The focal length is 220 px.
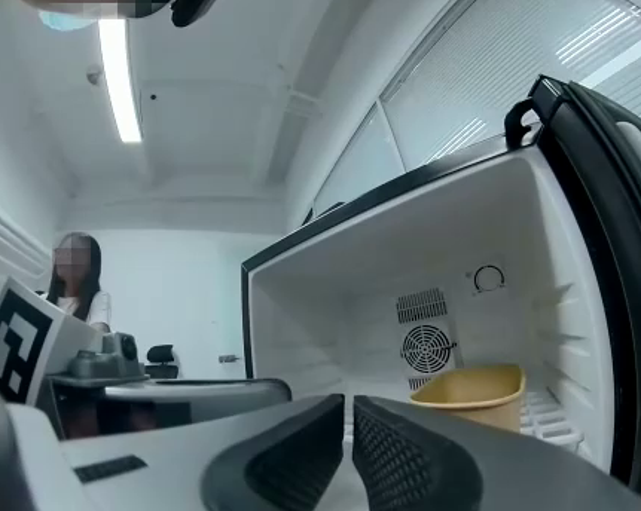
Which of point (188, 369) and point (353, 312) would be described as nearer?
point (353, 312)

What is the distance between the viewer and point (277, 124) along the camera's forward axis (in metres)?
2.352

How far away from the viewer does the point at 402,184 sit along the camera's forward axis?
20.2cm

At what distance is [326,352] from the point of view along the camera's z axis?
0.396m

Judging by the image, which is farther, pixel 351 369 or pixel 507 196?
pixel 351 369

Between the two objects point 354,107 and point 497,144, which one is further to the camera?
point 354,107

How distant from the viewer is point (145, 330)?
193.9 cm

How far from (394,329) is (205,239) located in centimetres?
271.2

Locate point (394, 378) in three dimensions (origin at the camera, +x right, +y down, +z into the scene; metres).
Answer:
(0.132, 0.221, 0.352)

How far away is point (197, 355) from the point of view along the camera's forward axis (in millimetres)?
2022

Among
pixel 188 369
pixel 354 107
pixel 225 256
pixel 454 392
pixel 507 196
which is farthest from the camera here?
pixel 225 256

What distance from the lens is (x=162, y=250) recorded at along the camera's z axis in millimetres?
2373

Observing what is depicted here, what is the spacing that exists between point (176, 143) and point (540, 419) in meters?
3.390

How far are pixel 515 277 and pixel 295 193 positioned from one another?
265.2 centimetres

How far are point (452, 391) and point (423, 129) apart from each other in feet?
3.457

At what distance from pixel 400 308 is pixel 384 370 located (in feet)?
0.404

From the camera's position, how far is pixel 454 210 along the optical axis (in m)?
0.204

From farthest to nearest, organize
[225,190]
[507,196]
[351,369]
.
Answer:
[225,190]
[351,369]
[507,196]

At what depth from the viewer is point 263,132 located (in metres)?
2.444

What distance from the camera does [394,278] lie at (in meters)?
0.394

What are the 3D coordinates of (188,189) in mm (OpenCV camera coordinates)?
(-1725, -888, 2789)

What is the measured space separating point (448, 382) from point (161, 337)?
2561 mm

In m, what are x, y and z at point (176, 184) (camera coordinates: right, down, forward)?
(-1.885, -0.955, 2.751)
